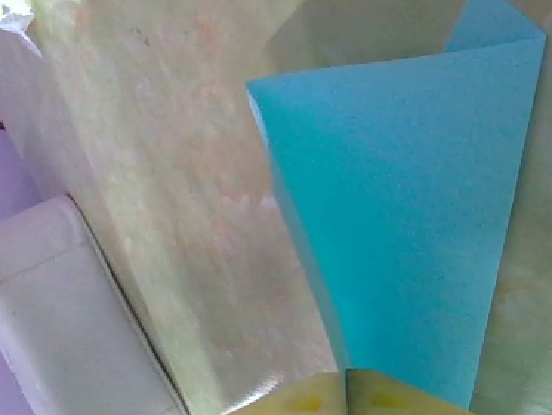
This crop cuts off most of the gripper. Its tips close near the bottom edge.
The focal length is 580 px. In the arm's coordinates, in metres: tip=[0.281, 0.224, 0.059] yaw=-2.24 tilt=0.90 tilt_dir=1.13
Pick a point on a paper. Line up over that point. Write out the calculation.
Paper: pixel (406, 203)
Spot straight below the gripper: (521, 267)
Error right in the picture ≈ -0.024 m
Error up in the picture ≈ 0.006 m
Picture right, in the arm's axes = (cos(yaw), sin(yaw)) = (cos(-2.24), sin(-2.24)) = (-0.620, -0.784)
Picture up, in the arm's axes = (-sin(yaw), cos(yaw)) = (0.784, -0.620)
Move = error right × picture right + error up × picture up = -0.024 × (-0.620, -0.784) + 0.006 × (0.784, -0.620) = (0.020, 0.015) m
New position = tip + move = (0.281, 0.224) + (0.020, 0.015) = (0.301, 0.239) m
Distance to move = √(0.020² + 0.015²) = 0.025 m
Already lined up (within 0.02 m)? 0.025 ≥ 0.02, so no
